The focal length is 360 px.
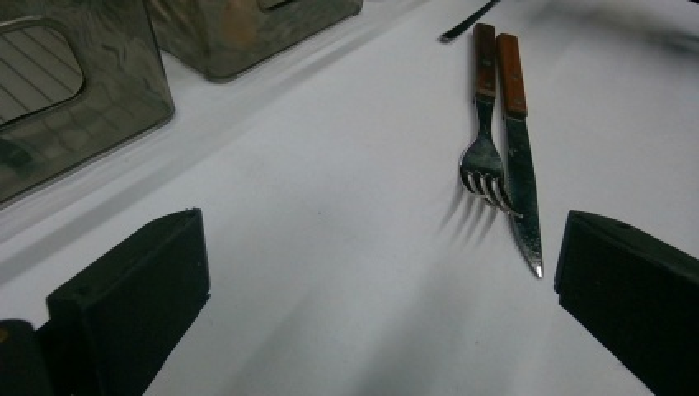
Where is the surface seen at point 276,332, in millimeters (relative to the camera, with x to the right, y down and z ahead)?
(-26, 47, 126)

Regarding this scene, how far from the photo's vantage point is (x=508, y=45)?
0.856ft

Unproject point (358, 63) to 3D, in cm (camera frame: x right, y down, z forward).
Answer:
(0.6, -9.0, 23.9)

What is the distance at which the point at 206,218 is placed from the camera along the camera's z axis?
15.0 cm

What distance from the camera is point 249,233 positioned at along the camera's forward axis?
14.9 centimetres

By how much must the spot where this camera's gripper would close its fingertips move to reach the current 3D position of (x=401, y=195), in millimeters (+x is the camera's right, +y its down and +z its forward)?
(15, -9, 59)

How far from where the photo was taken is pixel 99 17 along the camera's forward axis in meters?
0.129

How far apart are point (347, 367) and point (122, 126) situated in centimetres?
14.2

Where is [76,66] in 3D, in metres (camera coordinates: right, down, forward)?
(-0.102, -0.049, 0.132)

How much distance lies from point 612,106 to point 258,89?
0.242 metres

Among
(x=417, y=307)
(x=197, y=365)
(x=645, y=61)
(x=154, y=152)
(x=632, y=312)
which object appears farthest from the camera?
(x=645, y=61)

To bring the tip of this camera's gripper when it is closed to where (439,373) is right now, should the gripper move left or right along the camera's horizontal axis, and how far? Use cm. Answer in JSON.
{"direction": "right", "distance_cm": 2.2}

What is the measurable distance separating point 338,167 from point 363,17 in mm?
164

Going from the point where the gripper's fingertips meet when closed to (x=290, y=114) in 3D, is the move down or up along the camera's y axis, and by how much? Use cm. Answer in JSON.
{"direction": "up", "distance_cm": 5.4}

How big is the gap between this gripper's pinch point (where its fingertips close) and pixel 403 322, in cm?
4.5

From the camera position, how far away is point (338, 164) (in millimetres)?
180

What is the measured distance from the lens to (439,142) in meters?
0.200

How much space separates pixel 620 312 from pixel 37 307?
0.552ft

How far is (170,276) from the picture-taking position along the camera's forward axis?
7.1 centimetres

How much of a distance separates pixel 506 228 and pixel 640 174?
108mm

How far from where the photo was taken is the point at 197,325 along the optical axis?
0.123 metres

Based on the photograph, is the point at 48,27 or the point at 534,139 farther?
the point at 534,139

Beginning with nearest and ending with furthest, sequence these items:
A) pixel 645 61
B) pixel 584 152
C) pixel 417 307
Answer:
pixel 417 307, pixel 584 152, pixel 645 61

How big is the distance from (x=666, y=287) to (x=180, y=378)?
5.02 inches

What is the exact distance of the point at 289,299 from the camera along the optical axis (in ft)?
0.438

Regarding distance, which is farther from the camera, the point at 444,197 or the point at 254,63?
the point at 254,63

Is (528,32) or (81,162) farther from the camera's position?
(528,32)
